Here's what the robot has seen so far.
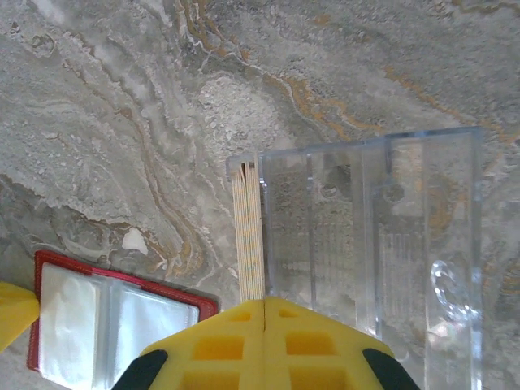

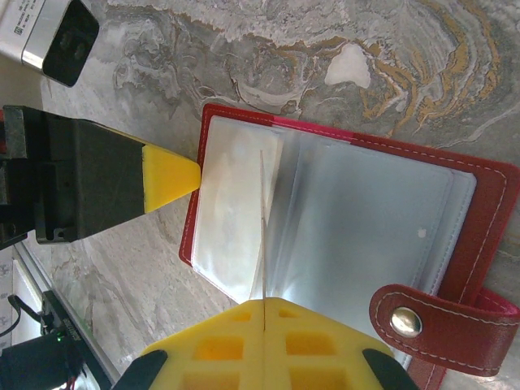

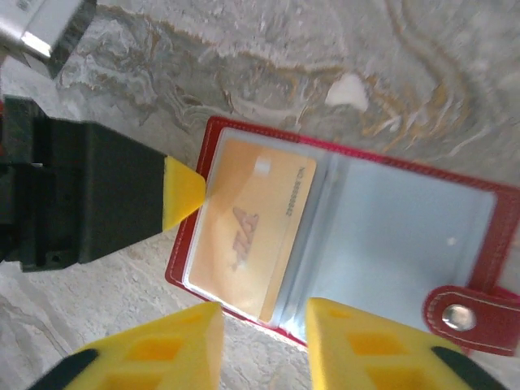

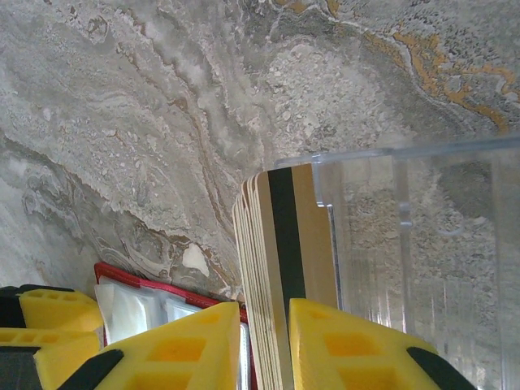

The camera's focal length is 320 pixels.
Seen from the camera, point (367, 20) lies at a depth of 119 mm.
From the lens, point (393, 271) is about 130 mm away.
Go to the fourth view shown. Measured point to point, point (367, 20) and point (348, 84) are 23 mm apart.
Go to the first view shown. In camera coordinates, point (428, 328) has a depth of 178 mm.
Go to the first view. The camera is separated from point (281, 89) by 189 mm.
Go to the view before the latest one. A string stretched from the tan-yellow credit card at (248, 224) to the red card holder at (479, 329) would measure 108 mm.
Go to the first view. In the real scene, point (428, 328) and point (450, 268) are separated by 37 mm, point to point.
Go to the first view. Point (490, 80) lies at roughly 160 mm from the camera.
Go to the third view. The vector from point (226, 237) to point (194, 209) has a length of 23 mm.
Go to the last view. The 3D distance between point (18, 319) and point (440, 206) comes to 291 mm.
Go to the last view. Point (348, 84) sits 127 mm from the camera.
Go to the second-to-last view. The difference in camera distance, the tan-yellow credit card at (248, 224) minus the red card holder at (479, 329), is 47 mm.
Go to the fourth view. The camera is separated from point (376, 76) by 121 mm.
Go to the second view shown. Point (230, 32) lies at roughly 179 mm from the camera.
